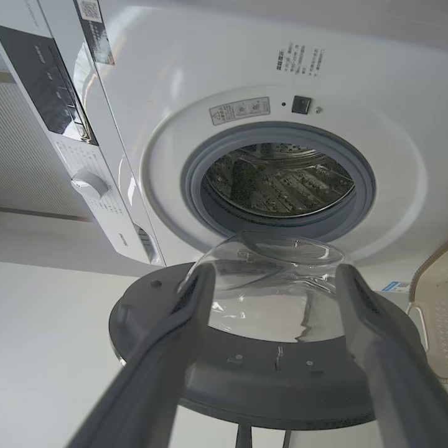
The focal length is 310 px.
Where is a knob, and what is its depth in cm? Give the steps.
Position in the image: (88, 184)
Edges: (76, 174), (102, 195)
Size in pixels = sqrt((102 - 76)**2 + (195 - 174)**2) = 33 px
Physical size ~ 5.4 cm
Depth = focal length * physical size / size in pixels = 310 * 5.4 / 33 = 50.7 cm
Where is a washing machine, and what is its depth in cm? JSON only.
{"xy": [348, 123], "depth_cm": 39.0}
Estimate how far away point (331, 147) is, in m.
0.42
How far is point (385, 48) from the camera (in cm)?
29.2
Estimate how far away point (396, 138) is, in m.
0.40
